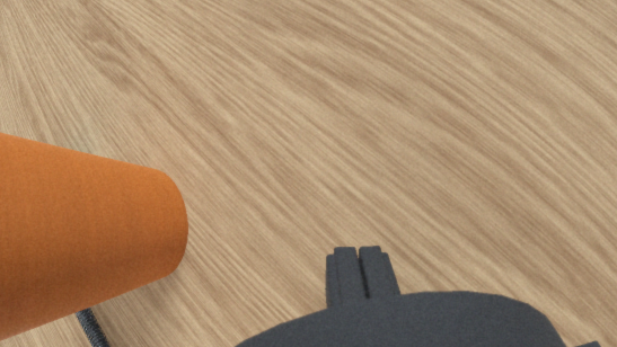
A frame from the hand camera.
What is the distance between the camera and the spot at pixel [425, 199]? ~4.1 inches
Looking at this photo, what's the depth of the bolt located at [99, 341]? ~6.1 inches
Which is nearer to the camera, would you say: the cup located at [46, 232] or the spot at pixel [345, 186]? the cup located at [46, 232]
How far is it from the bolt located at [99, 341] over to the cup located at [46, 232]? ~4.3 inches
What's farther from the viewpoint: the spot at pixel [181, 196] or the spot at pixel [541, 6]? the spot at pixel [181, 196]
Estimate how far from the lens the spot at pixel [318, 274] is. ~4.6 inches
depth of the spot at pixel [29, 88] ~8.7 inches
